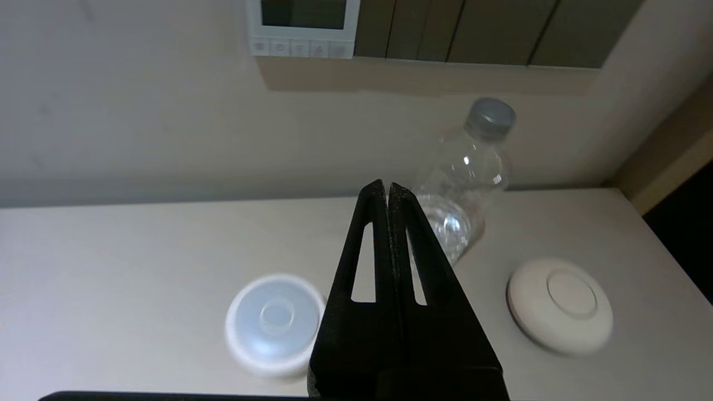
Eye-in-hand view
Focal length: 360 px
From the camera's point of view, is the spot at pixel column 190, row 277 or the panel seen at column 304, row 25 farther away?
The spot at pixel column 190, row 277 is more distant.
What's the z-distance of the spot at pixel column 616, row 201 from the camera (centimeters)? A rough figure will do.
Approximately 49cm.
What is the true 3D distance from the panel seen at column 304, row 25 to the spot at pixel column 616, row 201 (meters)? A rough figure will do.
Just about 0.47m.
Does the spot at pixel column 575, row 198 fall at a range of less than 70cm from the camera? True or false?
true
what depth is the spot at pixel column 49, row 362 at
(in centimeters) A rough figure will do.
Depth: 29cm.
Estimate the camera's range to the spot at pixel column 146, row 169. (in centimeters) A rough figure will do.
It's about 40cm away.
